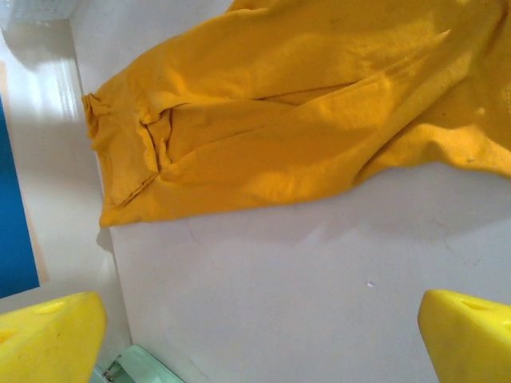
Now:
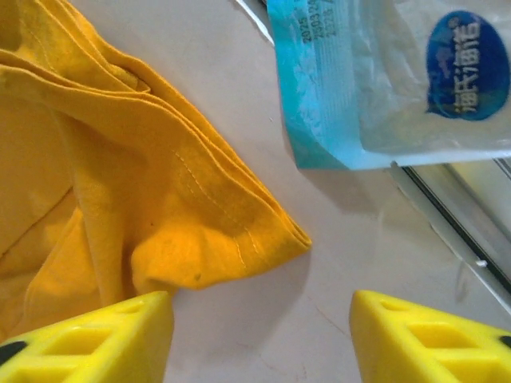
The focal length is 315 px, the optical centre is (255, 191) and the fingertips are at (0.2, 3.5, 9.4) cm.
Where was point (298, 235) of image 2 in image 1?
out of view
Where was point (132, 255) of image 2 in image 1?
[418, 125]
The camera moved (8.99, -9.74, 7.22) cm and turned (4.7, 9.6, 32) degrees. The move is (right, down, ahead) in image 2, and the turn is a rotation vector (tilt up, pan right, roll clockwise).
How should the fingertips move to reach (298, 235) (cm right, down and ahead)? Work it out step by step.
Match in image 1: out of view, so can't triangulate
Depth by eye ~ 10.9 cm
Right of the camera = (x - centre x) * depth / focal length = (298 - 255) * 10.9 / 315 = 1.5 cm
Down from the camera = (y - centre y) * depth / focal length = (235 - 191) * 10.9 / 315 = 1.5 cm
From the fingertips = (right, down, depth) - fingertips = (1.5, 1.5, 10.9) - (0.2, 3.5, 9.4) = (1.3, -2.0, 1.5) cm
Between the fingers? no
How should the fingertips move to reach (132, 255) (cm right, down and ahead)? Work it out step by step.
Match in image 1: (418, 125)
Lens distortion: small
Corrected for the turn = (418, 125) rotated by (-4.7, -9.6, -32) degrees = (309, 97)
Parallax in x = 309 - 132 = 177 px
Pixels from centre = 309 - 255 = 54 px
Depth = (focal length * move right - pixels from centre * move ahead) / parallax = (315 * 8.99 - 54 * 7.22) / 177 = (2831.85 - 389.88) / 177 = 2441.97 / 177 = 13.8 cm
Right of the camera = (x - centre x) * depth / focal length = (132 - 255) * 13.8 / 315 = -5.4 cm
Down from the camera = (y - centre y) * depth / focal length = (255 - 191) * 13.8 / 315 = 2.8 cm
From the fingertips = (right, down, depth) - fingertips = (-5.4, 2.8, 13.8) - (0.2, 3.5, 9.4) = (-5.6, -0.7, 4.4) cm
Between the fingers? no
